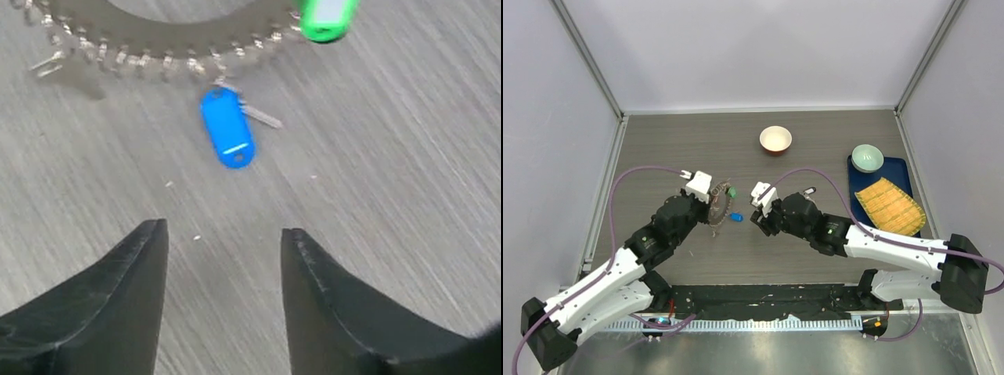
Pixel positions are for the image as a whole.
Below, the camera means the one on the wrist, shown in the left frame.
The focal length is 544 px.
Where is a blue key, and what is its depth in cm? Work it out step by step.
Pixel: (229, 131)
Edges: (213, 89), (244, 167)
Span in pixels = sqrt((244 - 213)**2 + (167 - 89)**2) = 84 px
Actual span ~ 4.8 cm
Depth = focal length * actual span / span in pixels = 544 * 4.8 / 84 = 31.1 cm
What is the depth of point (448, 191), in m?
0.330
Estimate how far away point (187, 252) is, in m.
0.301
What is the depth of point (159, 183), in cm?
30.9
